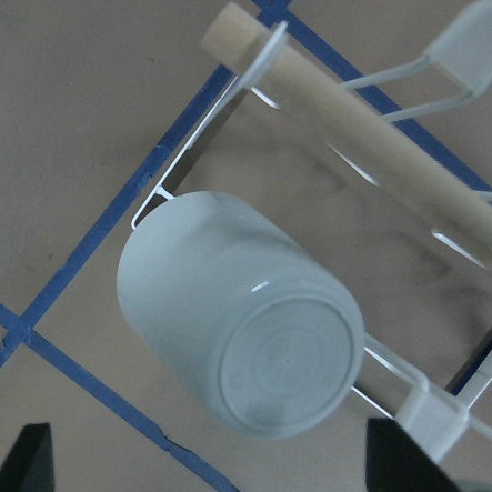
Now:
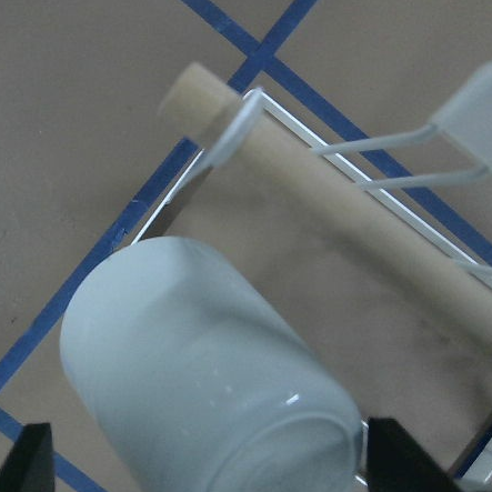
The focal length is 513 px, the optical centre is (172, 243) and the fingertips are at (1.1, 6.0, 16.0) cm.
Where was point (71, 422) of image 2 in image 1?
[105, 347]
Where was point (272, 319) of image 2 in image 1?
[288, 240]
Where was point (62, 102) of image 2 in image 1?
[91, 55]
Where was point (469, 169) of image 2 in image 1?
[456, 95]
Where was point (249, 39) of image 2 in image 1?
out of view
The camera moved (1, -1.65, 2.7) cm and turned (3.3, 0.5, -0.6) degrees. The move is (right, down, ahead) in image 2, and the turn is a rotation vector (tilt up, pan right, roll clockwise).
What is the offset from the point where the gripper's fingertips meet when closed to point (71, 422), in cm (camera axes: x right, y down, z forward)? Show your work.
Same point in image 1: (105, 347)
Lens distortion: small
With the camera's turn undone = (105, 347) rotated by (-3.3, -0.5, 0.6) degrees = (98, 378)
Parallax in y = 378 - 422 = -44 px
Pixels from centre = 378 - 243 = 135 px
Depth = (focal length * move down - pixels from centre * move ahead) / parallax = (513 * (-1.65) - 135 * 2.7) / (-44) = (-846.45 - 364.5) / (-44) = -1210.95 / (-44) = 27.5 cm
Right of the camera = (x - centre x) * depth / focal length = (71 - 172) * 27.5 / 513 = -5.4 cm
Down from the camera = (y - centre y) * depth / focal length = (422 - 243) * 27.5 / 513 = 9.6 cm
From the fingertips = (right, down, depth) - fingertips = (-5.4, 9.6, 27.5) - (1.1, 6.0, 16.0) = (-6.5, 3.6, 11.5) cm
Would the fingertips close on that exact spot? no
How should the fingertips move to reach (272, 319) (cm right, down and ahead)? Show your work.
Same point in image 1: (288, 240)
Lens distortion: small
With the camera's turn undone = (288, 240) rotated by (-3.3, -0.5, 0.6) degrees = (283, 271)
Parallax in y = 271 - 319 = -48 px
Pixels from centre = 271 - 243 = 28 px
Depth = (focal length * move down - pixels from centre * move ahead) / parallax = (513 * (-1.65) - 28 * 2.7) / (-48) = (-846.45 - 75.6) / (-48) = -922.05 / (-48) = 19.2 cm
Right of the camera = (x - centre x) * depth / focal length = (272 - 172) * 19.2 / 513 = 3.7 cm
Down from the camera = (y - centre y) * depth / focal length = (319 - 243) * 19.2 / 513 = 2.8 cm
From the fingertips = (right, down, depth) - fingertips = (3.7, 2.8, 19.2) - (1.1, 6.0, 16.0) = (2.6, -3.2, 3.2) cm
Would the fingertips close on that exact spot? no
